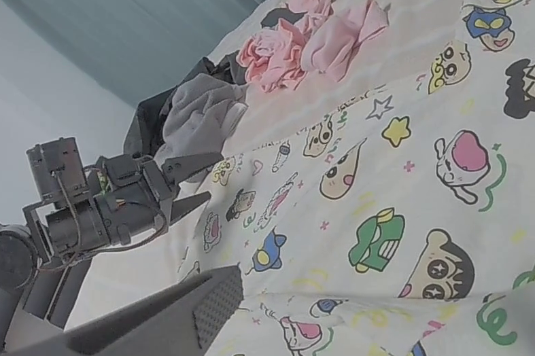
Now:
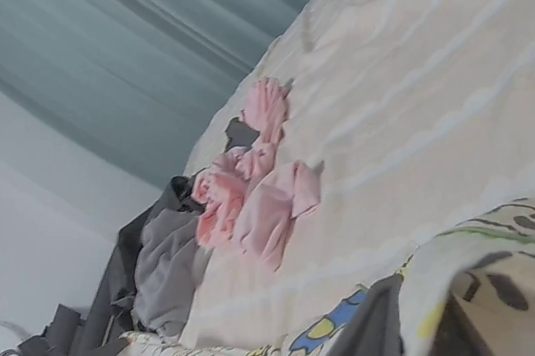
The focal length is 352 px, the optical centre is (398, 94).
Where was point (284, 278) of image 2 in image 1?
[355, 73]
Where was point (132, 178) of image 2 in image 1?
[116, 99]
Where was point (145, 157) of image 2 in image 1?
[133, 80]
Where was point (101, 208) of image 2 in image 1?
[84, 127]
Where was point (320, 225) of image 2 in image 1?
[394, 30]
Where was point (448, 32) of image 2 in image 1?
out of view
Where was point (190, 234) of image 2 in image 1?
[223, 96]
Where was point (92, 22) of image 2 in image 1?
out of view
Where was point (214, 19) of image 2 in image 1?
out of view
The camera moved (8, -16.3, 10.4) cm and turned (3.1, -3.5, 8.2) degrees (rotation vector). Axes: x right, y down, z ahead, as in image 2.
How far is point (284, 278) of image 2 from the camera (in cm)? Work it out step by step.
In image 1: (355, 73)
Lens distortion: too large to triangulate
Estimated depth: about 29.4 cm
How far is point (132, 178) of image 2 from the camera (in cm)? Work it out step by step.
In image 1: (116, 99)
Lens distortion: too large to triangulate
Estimated depth: about 225.9 cm
